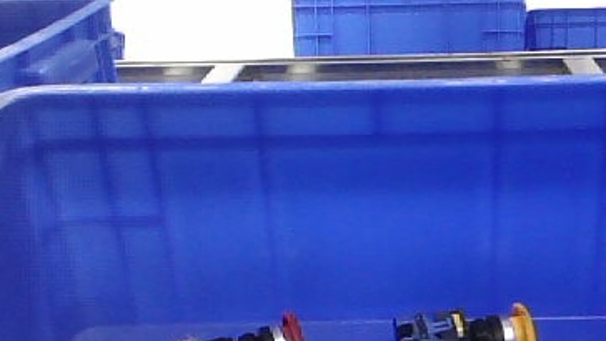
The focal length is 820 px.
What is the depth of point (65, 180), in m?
0.492
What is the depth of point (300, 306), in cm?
52.8
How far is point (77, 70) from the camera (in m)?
0.677
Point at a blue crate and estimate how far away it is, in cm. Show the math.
Position in the image: (432, 17)
Opposite edges: (294, 23), (525, 17)
Size in pixels = √((525 − 294)² + (23 − 17)²) = 231 px
Physical size ≈ 42.6 cm
Distance from the camera = focal length × physical size ÷ size in pixels = 820 × 42.6 ÷ 231 = 151.2 cm
